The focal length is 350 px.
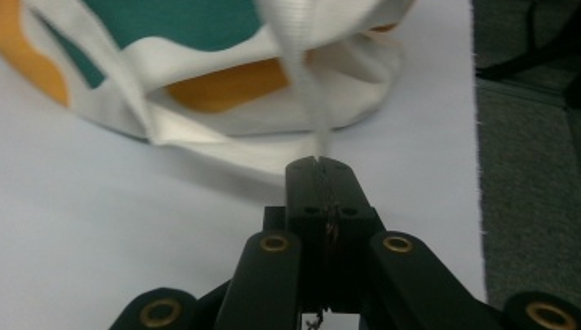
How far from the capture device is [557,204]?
0.984 meters

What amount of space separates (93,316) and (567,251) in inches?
42.96

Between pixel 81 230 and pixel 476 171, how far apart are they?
241 mm

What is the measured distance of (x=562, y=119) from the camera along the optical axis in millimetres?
1186

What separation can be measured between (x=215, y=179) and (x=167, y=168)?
31 millimetres

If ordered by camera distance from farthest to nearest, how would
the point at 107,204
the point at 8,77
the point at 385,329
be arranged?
the point at 8,77 > the point at 107,204 > the point at 385,329

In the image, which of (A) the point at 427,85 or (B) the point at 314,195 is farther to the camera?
(A) the point at 427,85

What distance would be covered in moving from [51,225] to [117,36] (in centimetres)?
11.0

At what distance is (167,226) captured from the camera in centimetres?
19.4

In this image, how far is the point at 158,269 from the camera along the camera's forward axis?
0.590ft

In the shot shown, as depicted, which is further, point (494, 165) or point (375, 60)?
point (494, 165)

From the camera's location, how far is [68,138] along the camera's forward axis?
227 mm

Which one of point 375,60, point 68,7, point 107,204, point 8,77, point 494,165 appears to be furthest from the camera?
point 494,165

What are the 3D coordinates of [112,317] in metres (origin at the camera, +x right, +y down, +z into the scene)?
(-0.085, 0.073, 0.164)

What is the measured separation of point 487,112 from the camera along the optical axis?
3.862 ft

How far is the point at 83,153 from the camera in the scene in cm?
22.1

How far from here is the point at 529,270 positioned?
0.863 metres

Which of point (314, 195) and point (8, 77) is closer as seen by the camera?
point (314, 195)

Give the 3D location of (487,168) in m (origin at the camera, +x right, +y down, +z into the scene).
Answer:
(0.573, 0.010, 1.039)

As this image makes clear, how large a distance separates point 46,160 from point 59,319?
10.4 centimetres

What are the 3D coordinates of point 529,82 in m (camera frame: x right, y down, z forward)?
(0.857, -0.296, 1.286)

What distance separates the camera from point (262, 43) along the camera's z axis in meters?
0.169

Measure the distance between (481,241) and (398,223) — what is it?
0.047 meters
